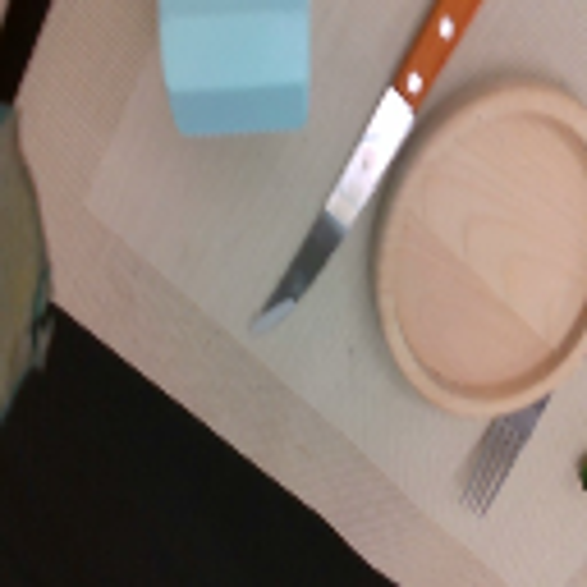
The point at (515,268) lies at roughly 28.5 centimeters from the camera.
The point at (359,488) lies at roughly 32.7 centimeters from the camera.
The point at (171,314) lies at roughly 28.9 centimeters from the camera.
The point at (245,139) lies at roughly 26.3 centimeters from the camera.
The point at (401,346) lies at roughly 28.6 centimeters from the camera.
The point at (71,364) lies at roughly 29.4 centimeters from the camera.
